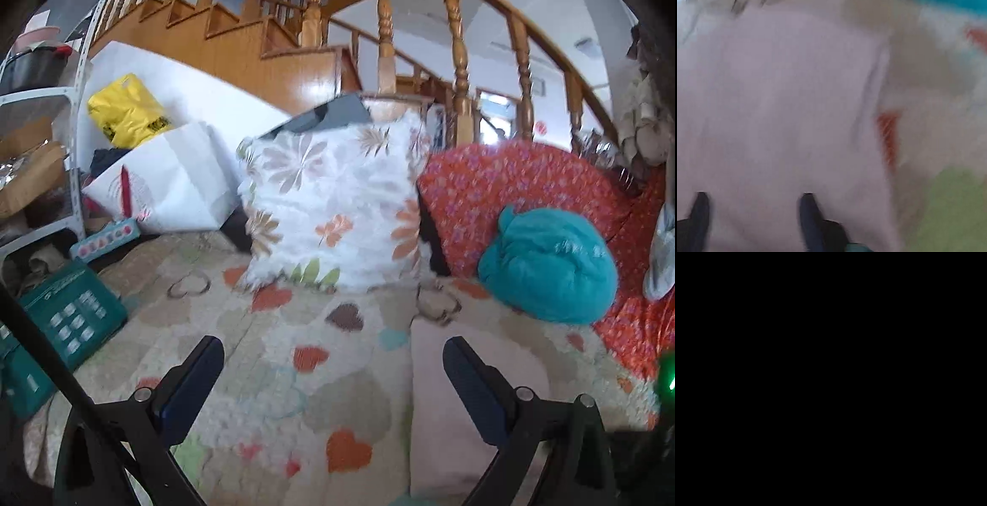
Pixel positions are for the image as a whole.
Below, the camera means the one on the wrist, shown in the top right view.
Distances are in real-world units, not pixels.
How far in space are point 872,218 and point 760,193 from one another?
7.3 centimetres

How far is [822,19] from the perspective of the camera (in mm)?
279

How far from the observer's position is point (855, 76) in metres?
0.23

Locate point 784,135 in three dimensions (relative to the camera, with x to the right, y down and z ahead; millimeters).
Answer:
(-34, 6, 185)

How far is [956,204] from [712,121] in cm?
20.1

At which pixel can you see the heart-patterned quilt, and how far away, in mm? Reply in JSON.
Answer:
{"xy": [971, 204], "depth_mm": 184}

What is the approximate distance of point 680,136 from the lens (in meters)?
0.17

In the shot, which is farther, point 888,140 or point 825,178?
point 888,140

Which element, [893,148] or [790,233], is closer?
[790,233]

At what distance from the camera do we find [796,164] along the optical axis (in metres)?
0.17

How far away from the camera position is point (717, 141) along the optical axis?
0.572 ft

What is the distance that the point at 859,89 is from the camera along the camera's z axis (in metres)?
0.22

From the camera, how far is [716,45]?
237 mm

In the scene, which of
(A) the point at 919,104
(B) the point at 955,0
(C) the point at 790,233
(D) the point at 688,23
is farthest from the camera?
(D) the point at 688,23

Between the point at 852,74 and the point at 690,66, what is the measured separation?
5.88 inches

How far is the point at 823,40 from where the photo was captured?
25.2 cm

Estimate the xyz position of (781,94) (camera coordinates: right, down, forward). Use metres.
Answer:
(-0.040, -0.026, 0.207)

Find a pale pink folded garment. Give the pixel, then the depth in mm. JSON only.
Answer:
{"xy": [763, 110], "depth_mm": 195}

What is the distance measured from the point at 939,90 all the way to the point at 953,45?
0.282 ft
